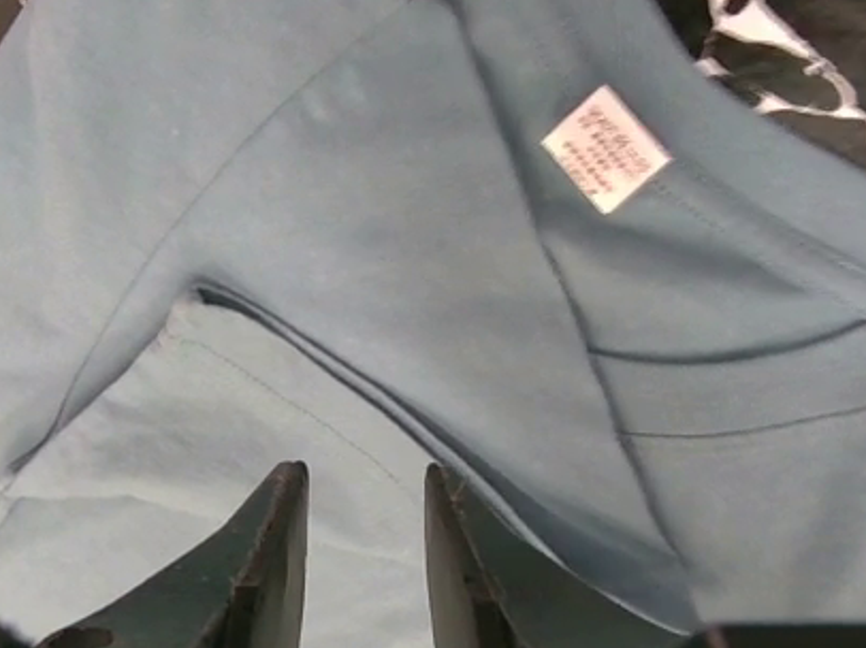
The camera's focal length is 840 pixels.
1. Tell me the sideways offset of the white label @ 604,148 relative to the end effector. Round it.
6 cm right
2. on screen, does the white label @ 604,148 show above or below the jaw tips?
above
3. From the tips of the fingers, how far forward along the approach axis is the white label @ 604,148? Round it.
approx. 9 cm
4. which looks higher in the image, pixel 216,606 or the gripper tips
the gripper tips
